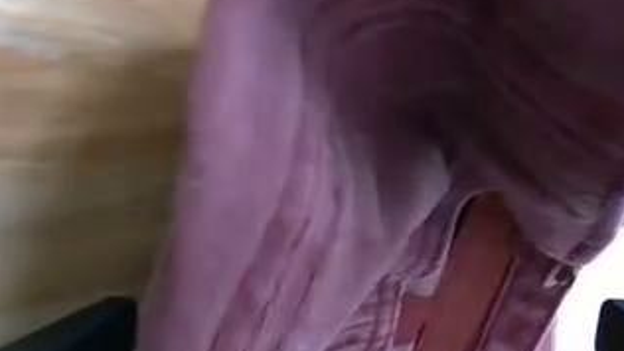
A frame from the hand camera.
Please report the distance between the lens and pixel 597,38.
8.6 cm.

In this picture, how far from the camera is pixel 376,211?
11.1 cm.

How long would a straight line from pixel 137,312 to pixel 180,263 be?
3.3 cm.

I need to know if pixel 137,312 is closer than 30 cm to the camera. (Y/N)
Y.

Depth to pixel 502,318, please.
16.5 cm.

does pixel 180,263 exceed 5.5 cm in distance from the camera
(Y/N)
Y.

